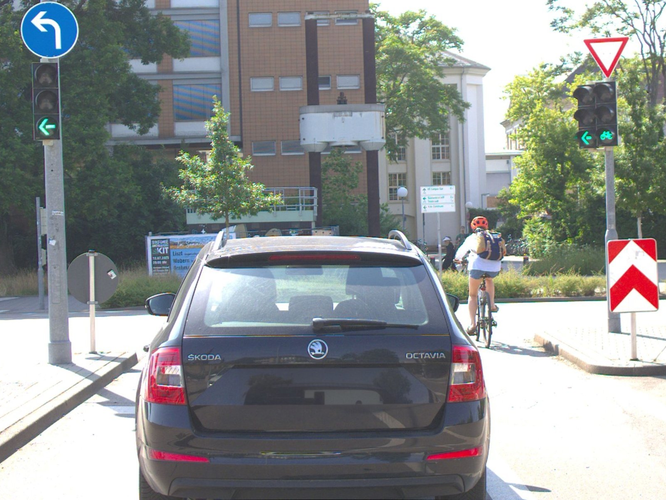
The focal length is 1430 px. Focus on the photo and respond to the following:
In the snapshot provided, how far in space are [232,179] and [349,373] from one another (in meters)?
36.5

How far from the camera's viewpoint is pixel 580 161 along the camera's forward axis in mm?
78899

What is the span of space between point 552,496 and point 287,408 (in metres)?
2.47

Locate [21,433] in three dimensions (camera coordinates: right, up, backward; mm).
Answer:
(-2178, -1267, -9952)

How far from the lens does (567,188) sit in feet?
260

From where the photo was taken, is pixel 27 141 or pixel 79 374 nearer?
pixel 79 374

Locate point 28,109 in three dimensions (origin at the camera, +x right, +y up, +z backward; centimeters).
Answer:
(-1161, 532, -5431)

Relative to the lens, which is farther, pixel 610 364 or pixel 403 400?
pixel 610 364

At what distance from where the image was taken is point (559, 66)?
72.8 metres

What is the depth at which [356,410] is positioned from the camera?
6.27m

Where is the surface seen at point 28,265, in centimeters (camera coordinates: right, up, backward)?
(-1244, -63, -5828)

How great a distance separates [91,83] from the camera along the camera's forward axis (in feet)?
180

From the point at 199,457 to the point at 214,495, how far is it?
0.58 feet

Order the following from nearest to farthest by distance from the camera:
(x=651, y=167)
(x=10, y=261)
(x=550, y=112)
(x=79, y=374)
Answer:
(x=79, y=374) → (x=651, y=167) → (x=10, y=261) → (x=550, y=112)

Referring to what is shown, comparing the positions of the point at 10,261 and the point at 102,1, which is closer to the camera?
the point at 102,1

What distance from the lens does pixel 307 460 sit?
20.4 ft

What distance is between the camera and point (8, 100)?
179ft

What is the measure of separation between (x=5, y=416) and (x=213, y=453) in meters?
5.08

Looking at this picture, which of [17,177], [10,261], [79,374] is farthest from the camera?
[10,261]

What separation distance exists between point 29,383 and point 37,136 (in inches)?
1659

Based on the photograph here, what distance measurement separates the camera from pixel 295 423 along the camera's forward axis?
6.21 m

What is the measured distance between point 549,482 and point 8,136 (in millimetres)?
47221

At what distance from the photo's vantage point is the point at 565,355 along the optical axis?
55.2 feet
